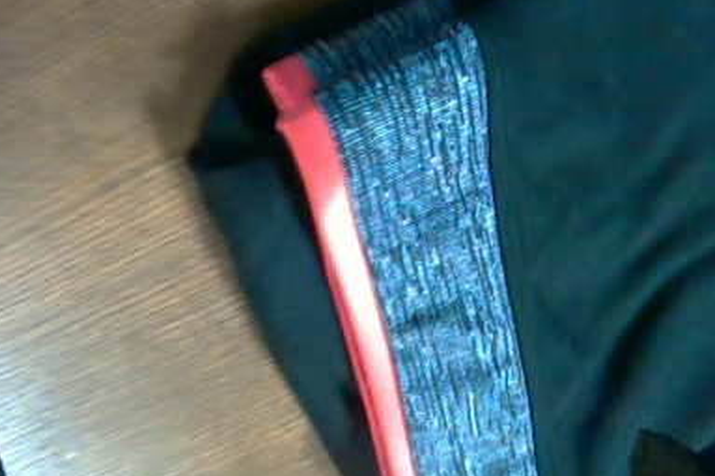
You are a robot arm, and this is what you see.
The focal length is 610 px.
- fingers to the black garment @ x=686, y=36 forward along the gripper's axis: 0.082m.
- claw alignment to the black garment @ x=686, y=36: Right 0.094m / up 0.058m.
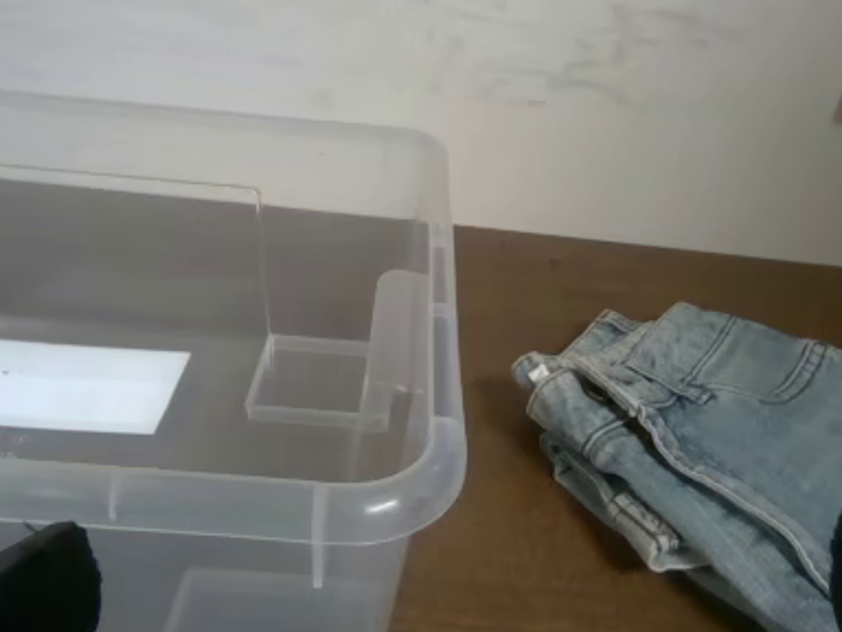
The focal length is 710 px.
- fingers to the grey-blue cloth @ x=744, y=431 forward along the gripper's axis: 0.226m.
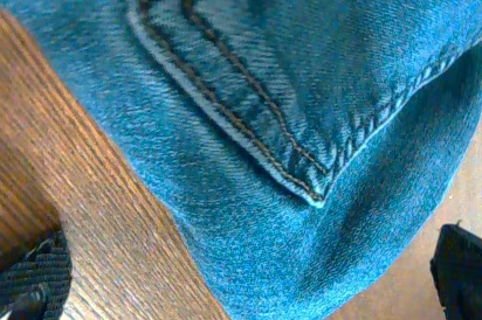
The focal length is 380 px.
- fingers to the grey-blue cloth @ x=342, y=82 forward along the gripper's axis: 0.020m.
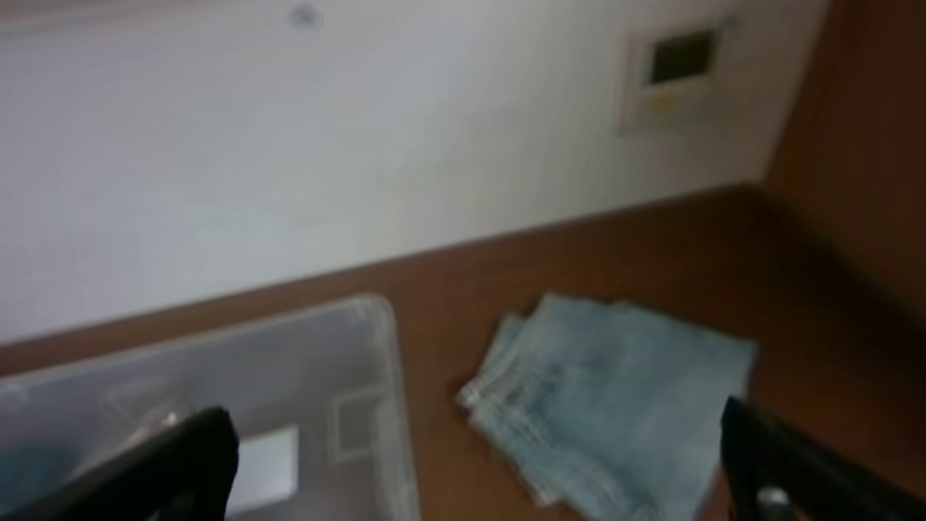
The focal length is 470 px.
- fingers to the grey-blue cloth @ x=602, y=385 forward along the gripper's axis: 0.300m.
